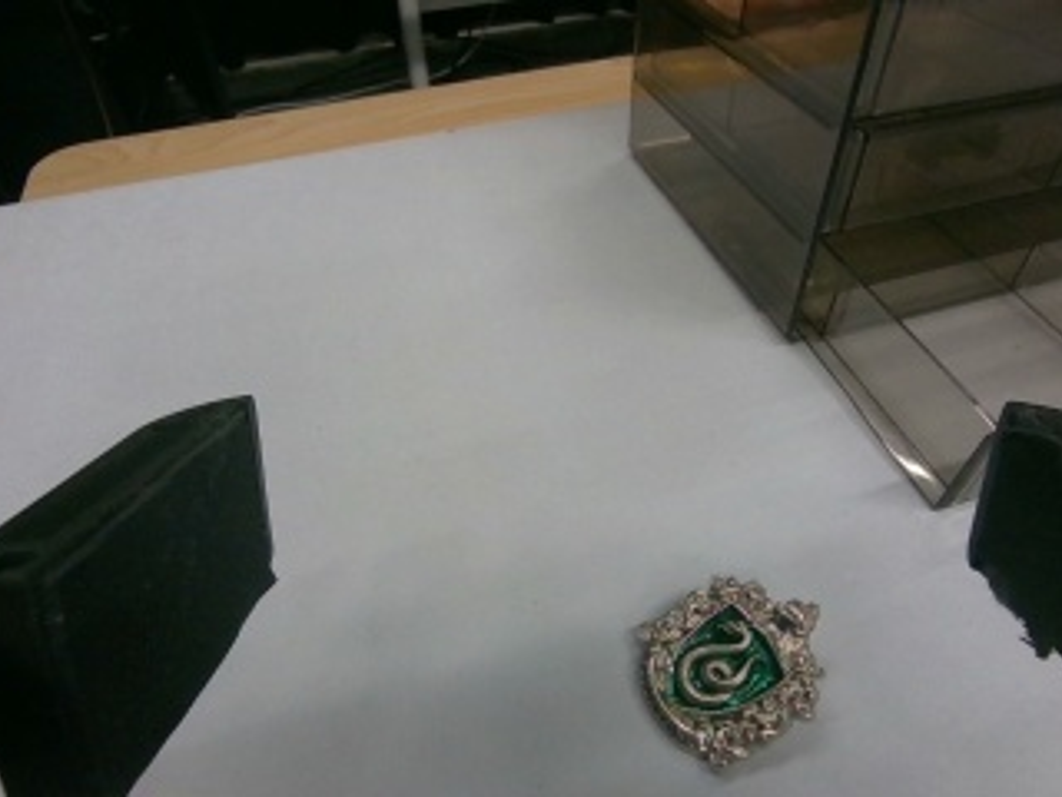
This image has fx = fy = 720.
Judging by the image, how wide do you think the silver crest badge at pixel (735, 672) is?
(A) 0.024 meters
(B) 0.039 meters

B

